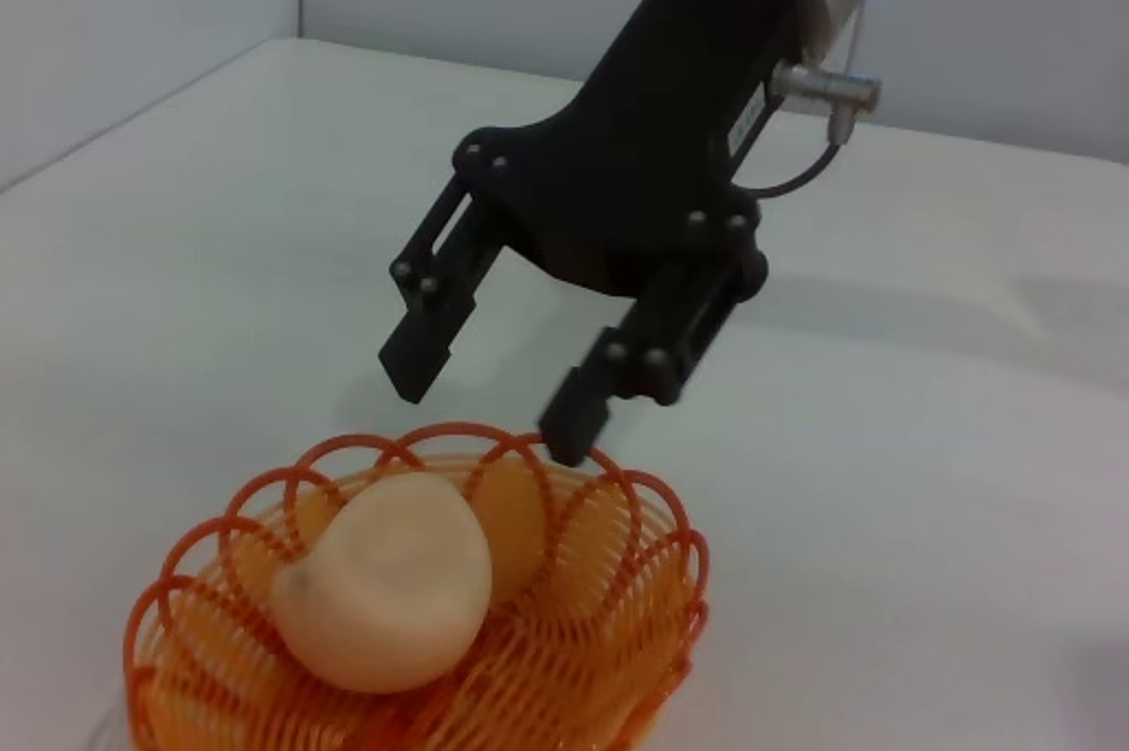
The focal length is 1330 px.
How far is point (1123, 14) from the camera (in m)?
0.819
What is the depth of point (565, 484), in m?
0.420
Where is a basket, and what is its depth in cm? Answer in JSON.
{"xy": [613, 679], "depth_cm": 37.3}
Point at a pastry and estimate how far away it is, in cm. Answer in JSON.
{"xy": [385, 585], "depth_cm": 36.4}
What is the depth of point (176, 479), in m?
0.467
